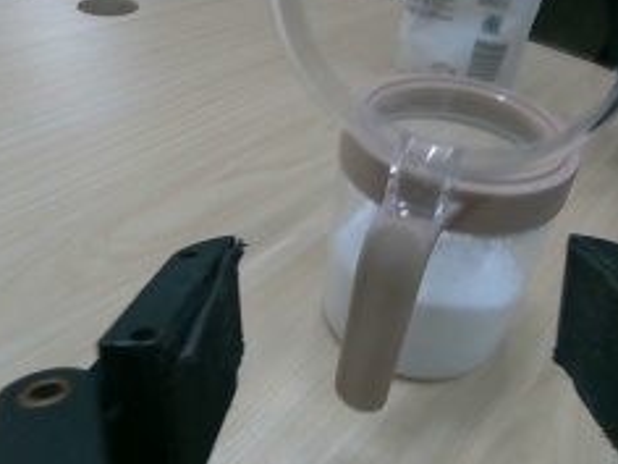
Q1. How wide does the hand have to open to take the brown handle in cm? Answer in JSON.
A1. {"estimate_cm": 1.6}

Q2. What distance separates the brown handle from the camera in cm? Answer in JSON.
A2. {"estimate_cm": 15.2}

